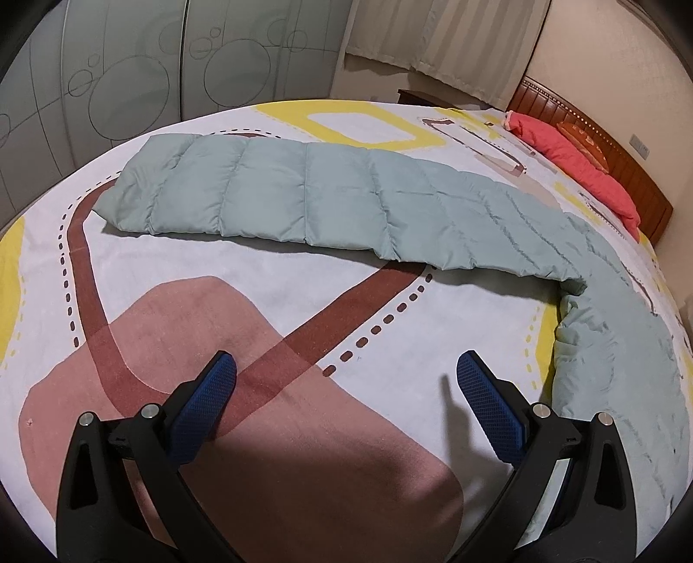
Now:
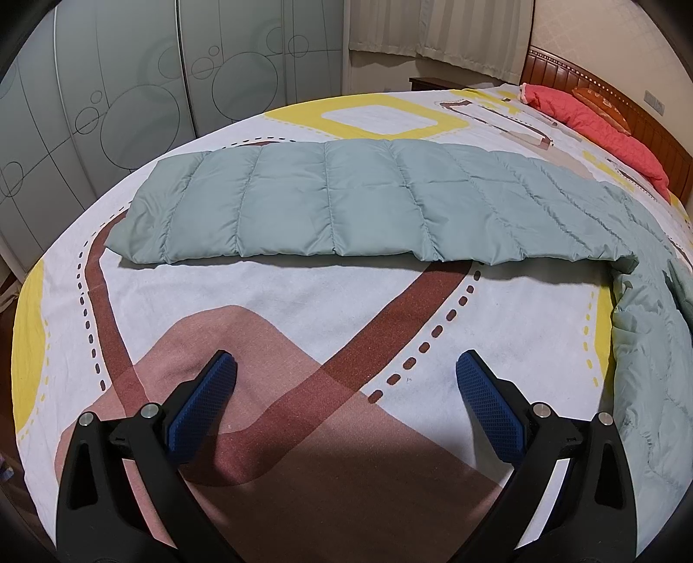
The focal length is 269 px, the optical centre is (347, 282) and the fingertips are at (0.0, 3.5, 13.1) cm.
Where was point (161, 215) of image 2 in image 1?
[149, 188]
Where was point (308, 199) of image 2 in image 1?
[286, 193]
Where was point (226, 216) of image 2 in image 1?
[211, 198]
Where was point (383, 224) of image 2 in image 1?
[351, 223]
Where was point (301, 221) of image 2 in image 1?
[277, 212]
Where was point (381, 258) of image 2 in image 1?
[345, 251]
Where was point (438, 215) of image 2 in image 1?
[400, 221]
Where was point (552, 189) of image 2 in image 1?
[513, 212]
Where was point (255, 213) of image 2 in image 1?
[237, 199]
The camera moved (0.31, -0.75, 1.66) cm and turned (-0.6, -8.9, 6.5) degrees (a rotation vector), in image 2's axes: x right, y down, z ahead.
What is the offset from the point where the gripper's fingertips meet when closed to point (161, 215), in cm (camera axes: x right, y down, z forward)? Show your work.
Same point in image 1: (149, 188)
Lens distortion: too large to triangulate
Estimated depth: about 14.5 cm
Right of the camera: about -12.6 cm
Down from the camera: about -4.5 cm
From the fingertips = (right, down, depth) - fingertips = (-12.6, -4.5, 14.5) - (0.0, 3.5, 13.1) = (-12.6, -8.0, 1.4) cm
If I closed now, would that point be between the fingertips? no
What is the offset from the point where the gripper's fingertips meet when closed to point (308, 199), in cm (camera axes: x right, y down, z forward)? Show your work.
Same point in image 1: (286, 193)
Lens distortion: too large to triangulate
Estimated depth: about 15.4 cm
Right of the camera: about -2.4 cm
Down from the camera: about -4.9 cm
From the fingertips = (right, down, depth) - fingertips = (-2.4, -4.9, 15.4) - (0.0, 3.5, 13.1) = (-2.4, -8.4, 2.3) cm
If I closed now, would that point be between the fingertips? no
